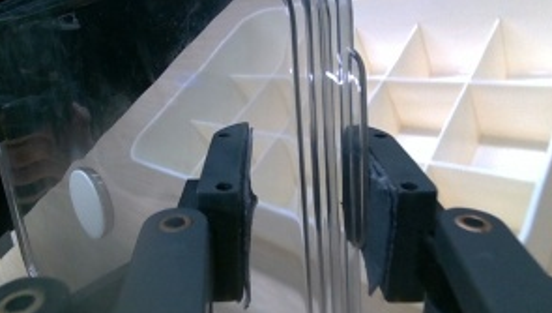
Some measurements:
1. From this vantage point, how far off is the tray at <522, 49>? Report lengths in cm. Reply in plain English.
Looks like 27.3 centimetres.
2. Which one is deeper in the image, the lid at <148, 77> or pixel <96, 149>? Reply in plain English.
pixel <96, 149>
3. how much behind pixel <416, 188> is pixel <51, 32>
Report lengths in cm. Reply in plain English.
Roughly 14.7 centimetres.
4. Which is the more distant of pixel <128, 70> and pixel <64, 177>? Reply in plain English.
The more distant is pixel <64, 177>.
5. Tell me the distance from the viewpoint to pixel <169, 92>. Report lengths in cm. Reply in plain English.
19.2 centimetres, roughly.
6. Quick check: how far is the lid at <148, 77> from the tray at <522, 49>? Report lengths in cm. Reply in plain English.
Best guess: 24.3 centimetres.
